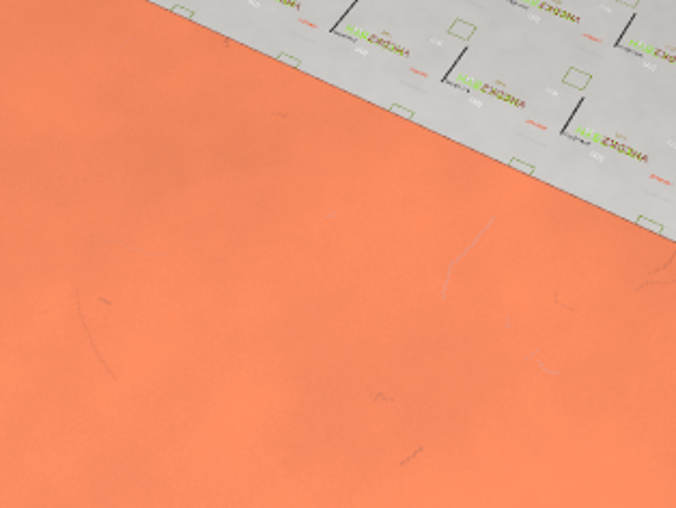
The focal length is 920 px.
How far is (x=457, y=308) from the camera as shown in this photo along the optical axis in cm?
23.9

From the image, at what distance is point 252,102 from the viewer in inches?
10.97

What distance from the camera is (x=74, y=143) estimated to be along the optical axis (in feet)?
0.900

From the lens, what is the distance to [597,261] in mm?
244

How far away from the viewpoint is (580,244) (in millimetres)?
247

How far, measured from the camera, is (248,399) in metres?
0.230

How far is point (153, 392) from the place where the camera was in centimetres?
23.3

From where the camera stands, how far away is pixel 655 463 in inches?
8.42

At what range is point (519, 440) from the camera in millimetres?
220
